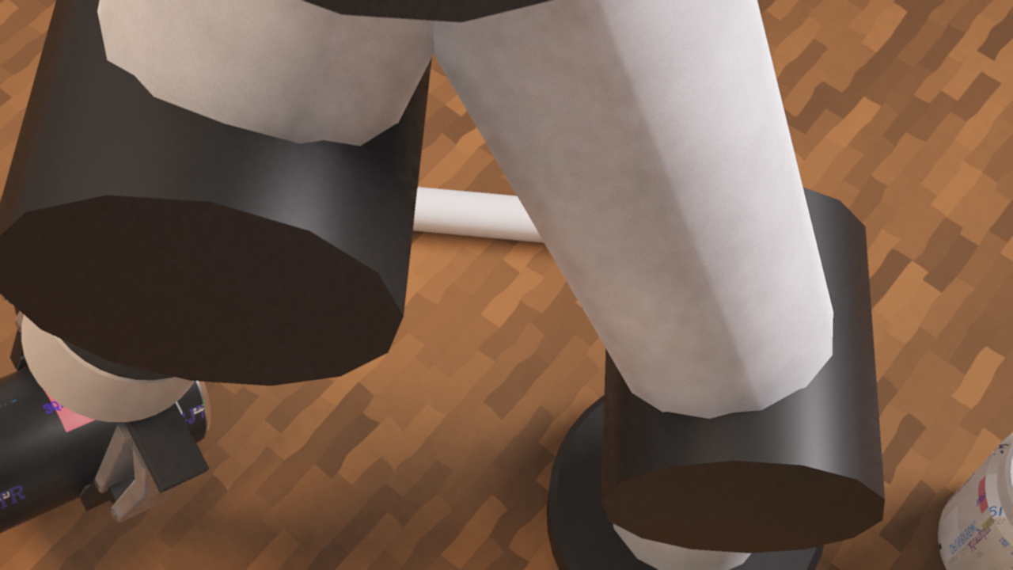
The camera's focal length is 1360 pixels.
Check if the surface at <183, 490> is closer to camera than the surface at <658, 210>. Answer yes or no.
No
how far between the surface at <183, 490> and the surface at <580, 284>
It's about 365 mm.
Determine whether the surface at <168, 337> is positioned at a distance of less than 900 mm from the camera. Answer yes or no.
Yes
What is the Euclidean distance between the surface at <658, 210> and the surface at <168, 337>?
Around 139 mm, point to point.
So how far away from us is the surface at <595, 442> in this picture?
690 mm.
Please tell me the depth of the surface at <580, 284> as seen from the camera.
Estimated at 421 mm.
